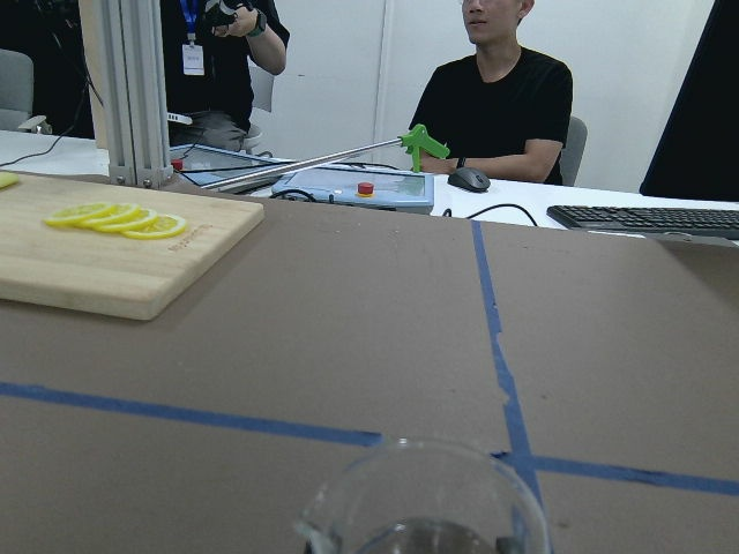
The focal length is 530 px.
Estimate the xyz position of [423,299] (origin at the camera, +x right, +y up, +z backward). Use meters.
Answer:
(0.042, -0.020, -0.429)

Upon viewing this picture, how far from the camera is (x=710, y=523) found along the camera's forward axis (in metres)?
0.242

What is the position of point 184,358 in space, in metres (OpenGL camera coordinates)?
(-0.115, -0.051, -0.329)

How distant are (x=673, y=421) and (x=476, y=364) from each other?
117 millimetres

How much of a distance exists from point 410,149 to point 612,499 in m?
1.041

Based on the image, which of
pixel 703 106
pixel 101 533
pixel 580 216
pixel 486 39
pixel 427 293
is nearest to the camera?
pixel 101 533

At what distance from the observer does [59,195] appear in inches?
21.38

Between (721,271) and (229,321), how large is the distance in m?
0.486

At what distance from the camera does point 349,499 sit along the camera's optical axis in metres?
0.166

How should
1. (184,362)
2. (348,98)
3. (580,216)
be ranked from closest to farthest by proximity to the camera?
(184,362), (580,216), (348,98)

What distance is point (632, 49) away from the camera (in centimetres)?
225.8

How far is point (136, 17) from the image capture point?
1.832ft

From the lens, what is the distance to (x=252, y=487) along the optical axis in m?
0.240

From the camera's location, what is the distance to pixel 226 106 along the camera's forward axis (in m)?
1.583

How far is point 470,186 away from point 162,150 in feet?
2.371

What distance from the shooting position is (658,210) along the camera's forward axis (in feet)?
3.507

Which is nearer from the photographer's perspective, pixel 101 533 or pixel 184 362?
pixel 101 533

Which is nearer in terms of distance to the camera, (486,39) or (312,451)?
(312,451)

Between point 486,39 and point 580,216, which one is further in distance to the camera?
point 486,39

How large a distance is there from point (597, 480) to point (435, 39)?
234.1 centimetres

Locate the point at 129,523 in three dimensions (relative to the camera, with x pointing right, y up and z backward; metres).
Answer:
(-0.099, -0.102, -0.219)

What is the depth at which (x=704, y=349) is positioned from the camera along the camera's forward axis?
392mm

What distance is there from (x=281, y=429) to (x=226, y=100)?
1.484 meters
